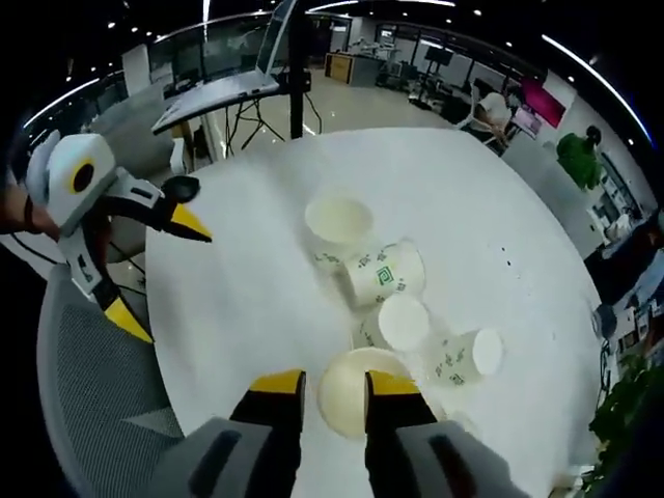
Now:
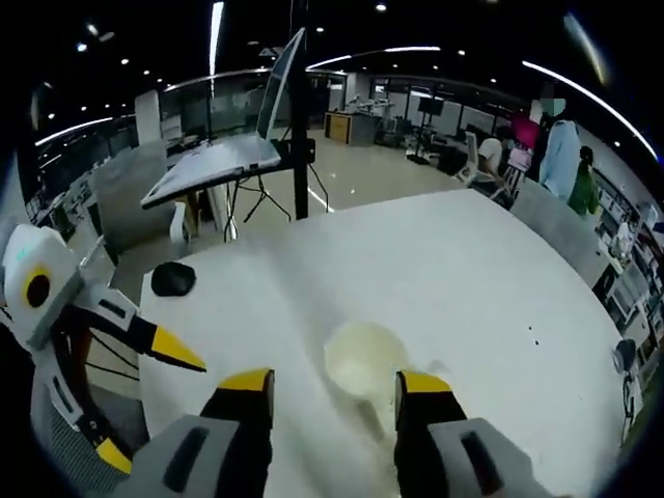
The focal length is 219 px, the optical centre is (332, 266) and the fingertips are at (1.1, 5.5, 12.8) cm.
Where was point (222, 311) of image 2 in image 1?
[223, 208]
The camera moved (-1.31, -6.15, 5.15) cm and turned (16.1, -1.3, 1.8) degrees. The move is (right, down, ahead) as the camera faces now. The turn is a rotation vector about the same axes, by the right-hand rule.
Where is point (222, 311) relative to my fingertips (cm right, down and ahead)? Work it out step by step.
Match in image 1: (223, 208)
Lens distortion: too large to triangulate
Depth ≈ 29.0 cm
Right of the camera ≈ -16.3 cm
Down from the camera ≈ 6.7 cm
Offset = (right, down, depth) - fingertips = (-16.3, 6.7, 29.0) - (1.1, 5.5, 12.8) = (-17.4, 1.2, 16.2) cm
Between the fingers? no
